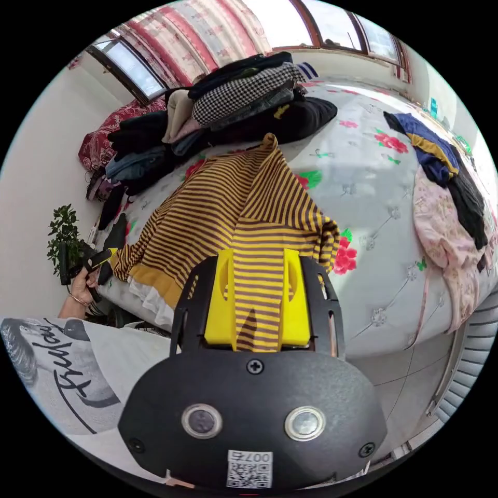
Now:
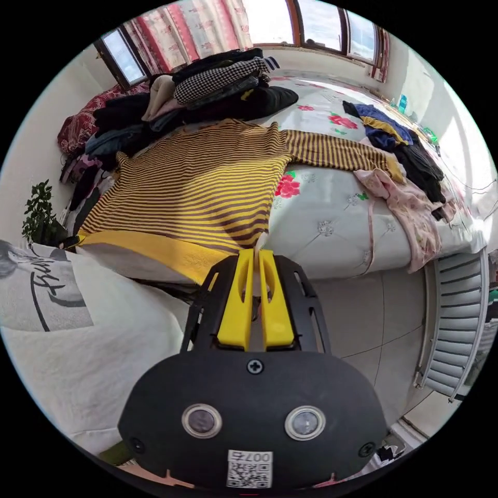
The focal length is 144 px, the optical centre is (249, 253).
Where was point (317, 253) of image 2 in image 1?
[363, 345]
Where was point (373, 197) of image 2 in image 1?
[431, 266]
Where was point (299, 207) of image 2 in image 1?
[354, 289]
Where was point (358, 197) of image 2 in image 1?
[417, 267]
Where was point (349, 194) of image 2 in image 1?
[409, 263]
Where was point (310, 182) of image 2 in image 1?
[369, 249]
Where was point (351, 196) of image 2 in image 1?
[411, 267]
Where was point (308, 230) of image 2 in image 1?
[360, 320]
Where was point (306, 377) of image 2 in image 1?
on the gripper
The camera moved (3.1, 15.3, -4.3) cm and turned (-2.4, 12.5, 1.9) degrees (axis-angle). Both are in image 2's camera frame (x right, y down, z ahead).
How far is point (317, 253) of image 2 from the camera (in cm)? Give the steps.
In image 1: (363, 345)
Lens distortion: too large to triangulate
Depth by eye ≈ 27.5 cm
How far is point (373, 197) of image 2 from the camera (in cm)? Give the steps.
In image 1: (431, 266)
Lens distortion: too large to triangulate
Depth by eye ≈ 28.8 cm
